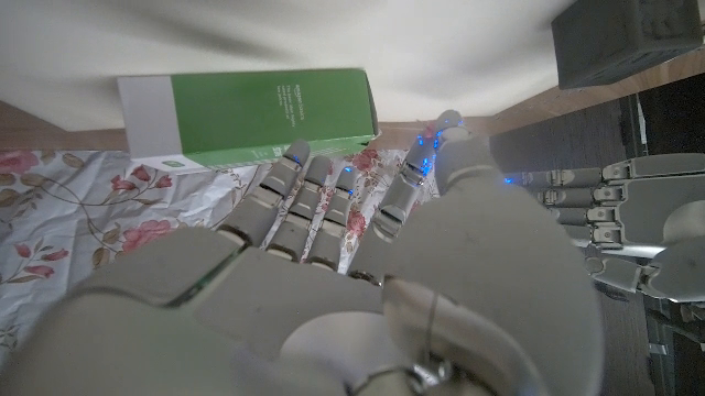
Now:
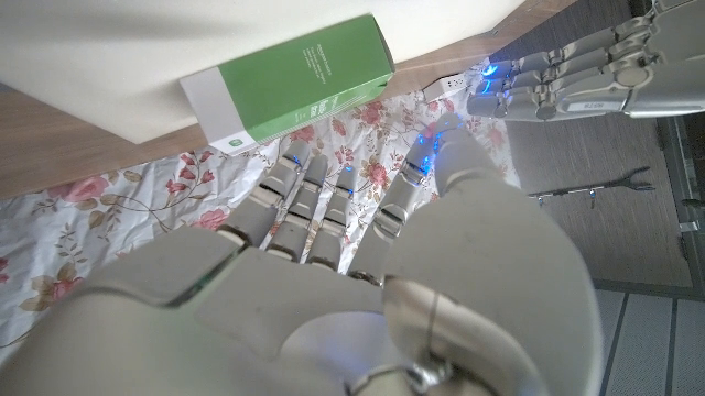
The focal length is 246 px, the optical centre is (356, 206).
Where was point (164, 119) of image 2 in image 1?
[103, 114]
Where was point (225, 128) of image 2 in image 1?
[157, 146]
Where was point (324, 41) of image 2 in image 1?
[304, 83]
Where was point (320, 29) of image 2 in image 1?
[303, 69]
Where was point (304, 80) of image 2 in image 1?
[271, 118]
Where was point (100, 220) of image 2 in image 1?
[11, 201]
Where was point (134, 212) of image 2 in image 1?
[60, 202]
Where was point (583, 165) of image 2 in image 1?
hidden
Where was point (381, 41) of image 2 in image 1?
[369, 99]
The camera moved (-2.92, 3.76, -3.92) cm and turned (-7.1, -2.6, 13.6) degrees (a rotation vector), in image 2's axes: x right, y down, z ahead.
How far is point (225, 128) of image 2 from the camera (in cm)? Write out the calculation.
Match in image 1: (157, 146)
Lens distortion: small
Without the rotation = (157, 146) rotated by (7.1, 2.6, -13.6) degrees = (158, 163)
Parallax in x = 158 - 225 = -67 px
Pixels from centre = 158 - 356 = -198 px
Depth = (focal length * move right - pixels from centre * move ahead) / parallax = (246 * (-2.92) - (-198) * (-3.92)) / (-67) = (-718.32 - 776.16) / (-67) = -1494.48 / (-67) = 22.3 cm
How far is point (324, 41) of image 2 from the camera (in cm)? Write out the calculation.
Match in image 1: (304, 83)
Lens distortion: small, but non-square pixels can throw off triangulation
Depth ~ 24.5 cm
